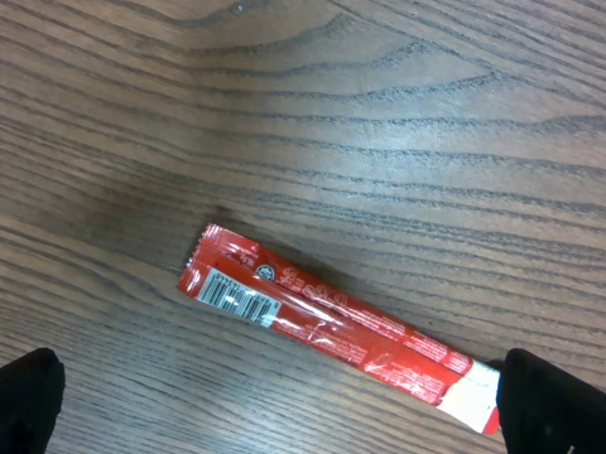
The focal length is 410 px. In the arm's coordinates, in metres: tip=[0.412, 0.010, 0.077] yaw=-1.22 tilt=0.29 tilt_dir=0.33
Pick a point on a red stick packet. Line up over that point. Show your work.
Red stick packet: pixel (217, 281)
Where the gripper would land: (270, 281)
Gap right in the image ≈ -0.022 m
Gap up in the image ≈ -0.001 m
Image right, in the arm's axes = (cos(yaw), sin(yaw)) = (cos(-1.22), sin(-1.22)) = (0.344, -0.939)
Image up, in the arm's axes = (-sin(yaw), cos(yaw)) = (0.939, 0.344)
Move = gap right × image right + gap up × image up = -0.022 × (0.344, -0.939) + (-0.001) × (0.939, 0.344) = (-0.009, 0.020) m
Goal = tip + move = (0.412, 0.010) + (-0.009, 0.020) = (0.403, 0.030) m
Length of the move = √((-0.009)² + 0.020²) = 0.022 m
Lined up to begin with (within 0.02 m)? 0.022 ≥ 0.02, so no
